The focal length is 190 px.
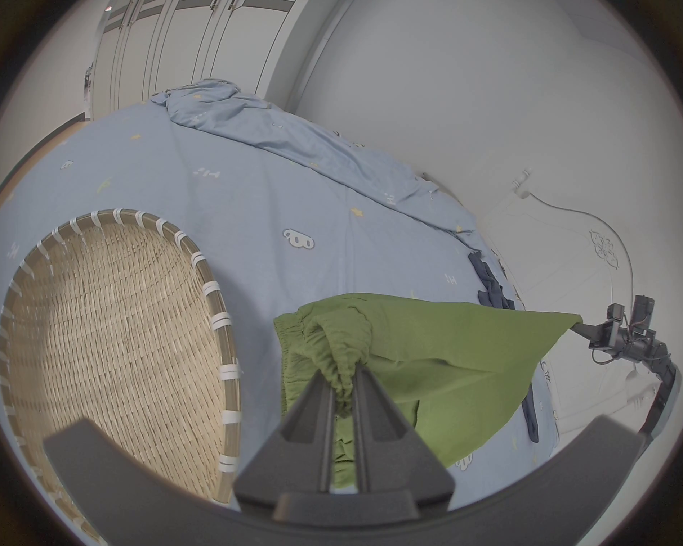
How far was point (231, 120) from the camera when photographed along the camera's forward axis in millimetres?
389

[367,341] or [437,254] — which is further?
[437,254]

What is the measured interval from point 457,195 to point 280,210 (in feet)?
5.65

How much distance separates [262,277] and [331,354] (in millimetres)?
171

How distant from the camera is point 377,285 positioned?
31.1 cm

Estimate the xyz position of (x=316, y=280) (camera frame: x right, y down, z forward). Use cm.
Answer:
(-3.5, 1.1, 25.8)

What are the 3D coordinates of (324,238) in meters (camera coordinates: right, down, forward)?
(-0.029, -0.059, 0.317)

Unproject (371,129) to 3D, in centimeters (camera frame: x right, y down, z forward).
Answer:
(22.3, -107.0, 117.0)

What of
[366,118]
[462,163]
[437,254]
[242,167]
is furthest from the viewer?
[462,163]

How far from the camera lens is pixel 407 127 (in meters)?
1.12

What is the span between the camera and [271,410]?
145 mm

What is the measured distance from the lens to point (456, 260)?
56.4 centimetres

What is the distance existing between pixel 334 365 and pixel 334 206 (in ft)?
1.19

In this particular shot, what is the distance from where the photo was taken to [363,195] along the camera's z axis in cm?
50.5

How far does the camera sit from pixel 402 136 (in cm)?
118.2

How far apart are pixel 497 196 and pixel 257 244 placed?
5.009 feet

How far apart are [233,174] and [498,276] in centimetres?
111.0

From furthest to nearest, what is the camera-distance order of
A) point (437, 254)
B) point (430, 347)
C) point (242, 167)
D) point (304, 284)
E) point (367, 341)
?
point (437, 254) → point (242, 167) → point (304, 284) → point (430, 347) → point (367, 341)

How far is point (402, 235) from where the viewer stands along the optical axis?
1.539 ft

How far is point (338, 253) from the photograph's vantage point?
312 millimetres

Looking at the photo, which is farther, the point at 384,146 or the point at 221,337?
the point at 384,146

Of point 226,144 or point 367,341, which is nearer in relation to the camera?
point 367,341

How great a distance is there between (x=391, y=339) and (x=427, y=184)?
0.78 metres
